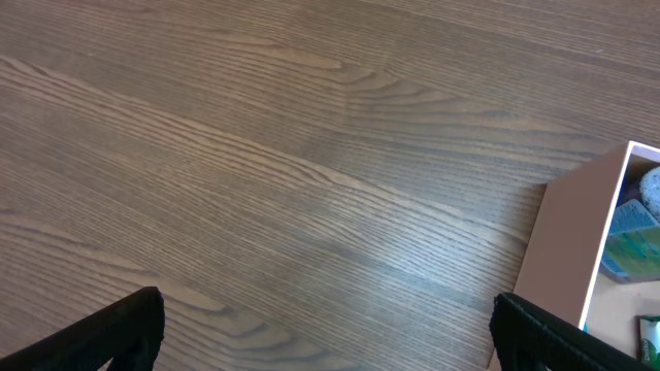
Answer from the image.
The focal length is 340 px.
lateral offset of the container seen at (x=567, y=247) from the gripper fingers?
Right by 174mm.

What is the projected distance from the fingertips to the container seen at (x=567, y=247) along the approach direction?
129mm.

